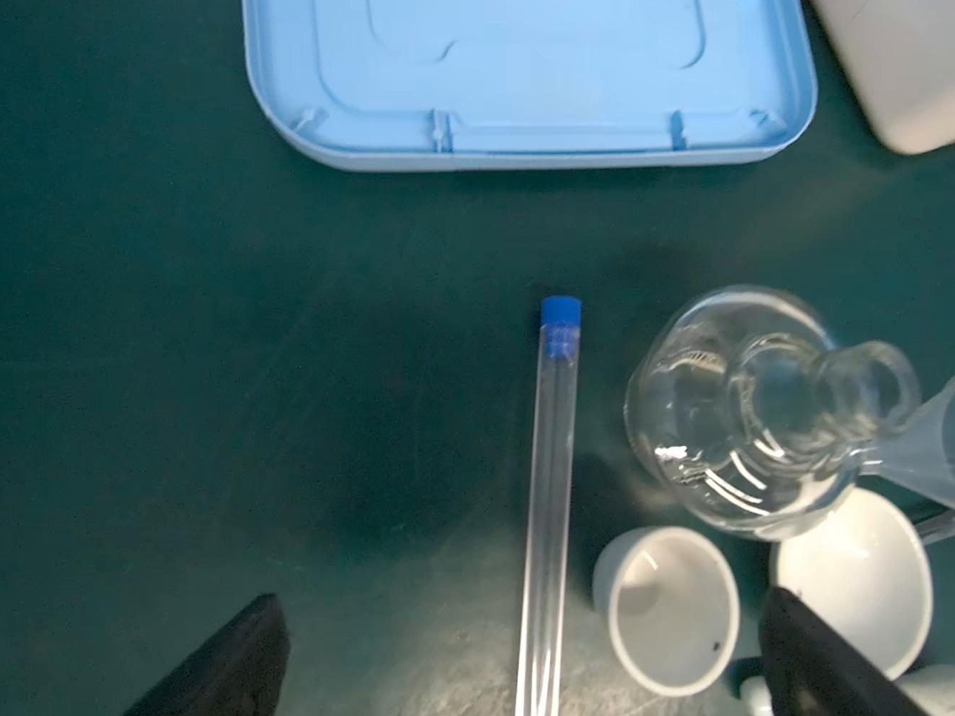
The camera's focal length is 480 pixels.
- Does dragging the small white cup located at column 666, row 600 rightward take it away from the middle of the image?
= yes
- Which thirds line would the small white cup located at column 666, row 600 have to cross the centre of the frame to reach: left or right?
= left
